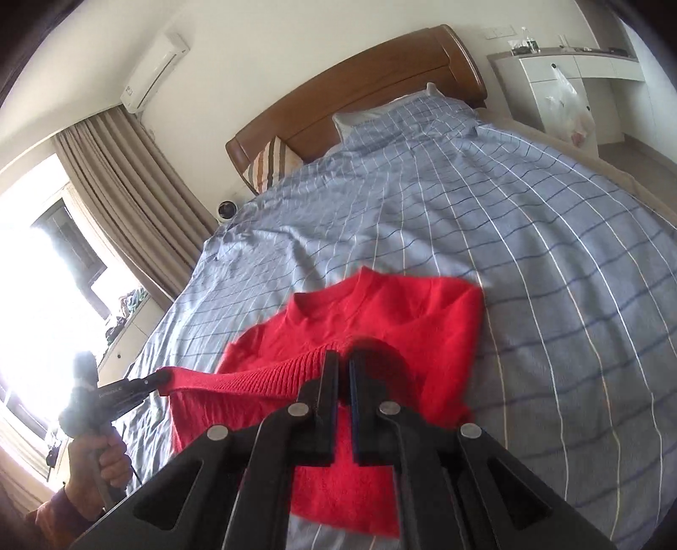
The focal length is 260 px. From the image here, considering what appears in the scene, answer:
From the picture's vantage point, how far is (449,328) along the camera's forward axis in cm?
23.0

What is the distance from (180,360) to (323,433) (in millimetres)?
612

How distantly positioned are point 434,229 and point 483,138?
472 millimetres

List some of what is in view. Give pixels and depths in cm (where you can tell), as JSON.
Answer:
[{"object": "sweater", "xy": [405, 313], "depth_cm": 28.1}, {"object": "bright window", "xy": [50, 262]}]

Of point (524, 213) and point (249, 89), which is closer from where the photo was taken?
point (524, 213)

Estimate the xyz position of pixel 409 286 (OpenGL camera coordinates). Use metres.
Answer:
(0.082, 0.006, -0.308)

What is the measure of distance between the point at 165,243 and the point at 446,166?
2186 millimetres

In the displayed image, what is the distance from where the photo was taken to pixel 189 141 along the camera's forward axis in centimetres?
174.7

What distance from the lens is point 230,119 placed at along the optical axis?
1.562 metres

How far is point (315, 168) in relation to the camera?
121.4cm

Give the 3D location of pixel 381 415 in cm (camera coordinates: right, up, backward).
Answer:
(1.3, -4.0, -7.6)

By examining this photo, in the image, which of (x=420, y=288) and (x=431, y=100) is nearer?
(x=420, y=288)

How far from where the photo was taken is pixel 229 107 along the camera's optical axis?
58.66 inches

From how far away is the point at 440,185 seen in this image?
49.8 cm

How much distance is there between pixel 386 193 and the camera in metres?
0.608

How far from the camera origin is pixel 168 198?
1.928 metres

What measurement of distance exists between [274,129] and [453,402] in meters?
1.877

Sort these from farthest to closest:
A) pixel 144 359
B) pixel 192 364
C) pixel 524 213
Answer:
pixel 144 359 > pixel 192 364 > pixel 524 213
